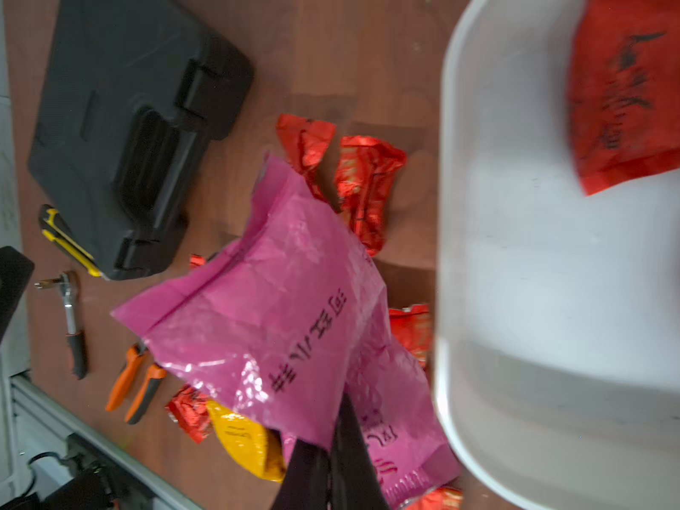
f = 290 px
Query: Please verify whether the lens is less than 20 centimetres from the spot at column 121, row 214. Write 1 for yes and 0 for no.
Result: 0
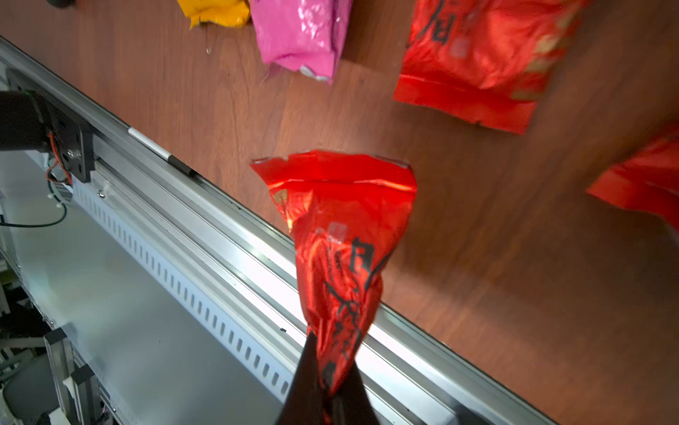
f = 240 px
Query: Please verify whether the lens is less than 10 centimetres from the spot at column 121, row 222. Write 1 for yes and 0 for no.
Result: 0
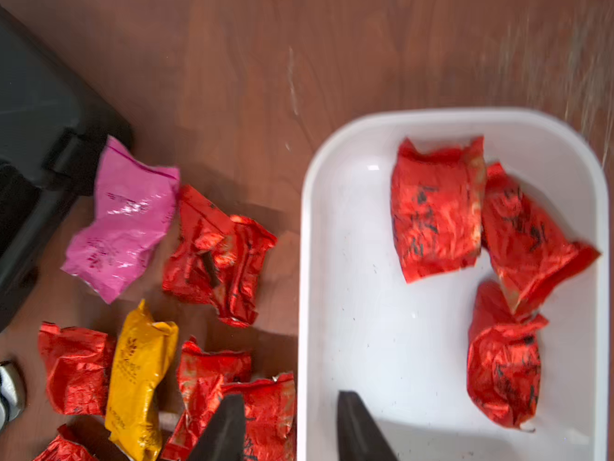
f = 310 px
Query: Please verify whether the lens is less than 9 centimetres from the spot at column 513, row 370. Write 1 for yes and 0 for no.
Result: 0
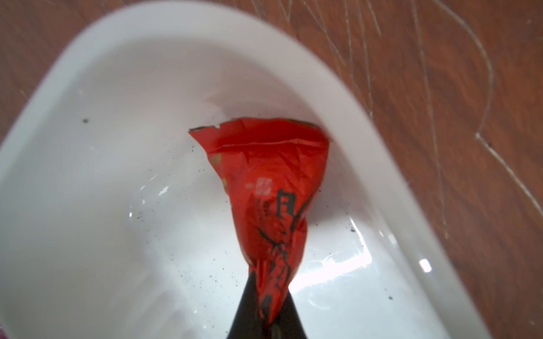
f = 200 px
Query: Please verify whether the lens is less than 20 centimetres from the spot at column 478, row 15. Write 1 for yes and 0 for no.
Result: 1
